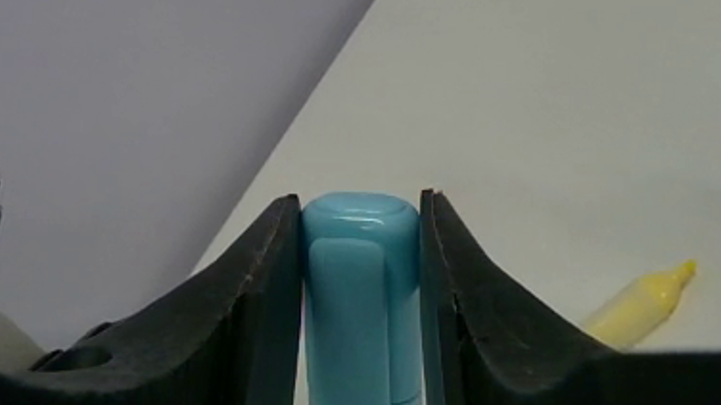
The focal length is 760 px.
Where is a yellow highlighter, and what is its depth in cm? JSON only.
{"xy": [645, 302], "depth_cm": 36.2}
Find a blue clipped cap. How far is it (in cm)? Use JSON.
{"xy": [357, 296], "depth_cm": 14.7}
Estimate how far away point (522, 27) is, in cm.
56.0
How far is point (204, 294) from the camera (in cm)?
9.7
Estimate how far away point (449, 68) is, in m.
0.589
